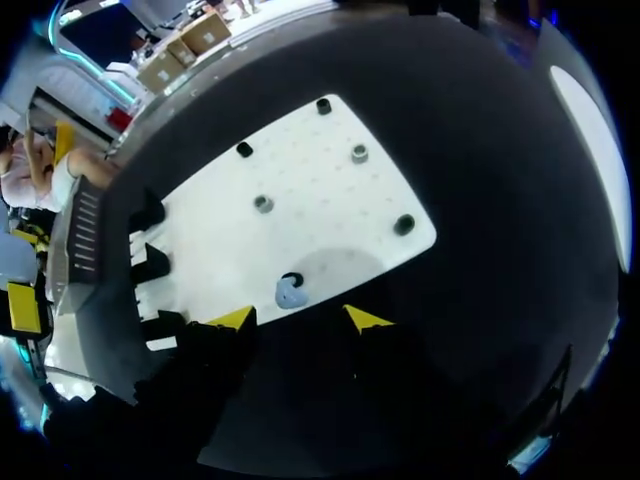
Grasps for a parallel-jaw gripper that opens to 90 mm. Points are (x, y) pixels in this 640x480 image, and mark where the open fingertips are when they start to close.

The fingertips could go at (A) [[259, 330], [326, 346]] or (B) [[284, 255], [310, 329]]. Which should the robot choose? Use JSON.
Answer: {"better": "B", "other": "misses"}

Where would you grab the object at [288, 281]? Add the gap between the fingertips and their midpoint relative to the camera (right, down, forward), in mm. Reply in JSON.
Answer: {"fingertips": [[273, 298], [322, 277]], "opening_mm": 35, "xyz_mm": [-6, 34, 128]}

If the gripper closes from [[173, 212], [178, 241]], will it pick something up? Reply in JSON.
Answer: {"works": false, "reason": "misses"}

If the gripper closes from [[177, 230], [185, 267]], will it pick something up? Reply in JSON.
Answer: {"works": false, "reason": "misses"}

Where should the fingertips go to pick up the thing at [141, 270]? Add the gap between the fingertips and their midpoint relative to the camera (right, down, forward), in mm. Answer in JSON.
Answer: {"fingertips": [[151, 242], [159, 301]], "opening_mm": 64, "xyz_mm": [-154, 38, 171]}

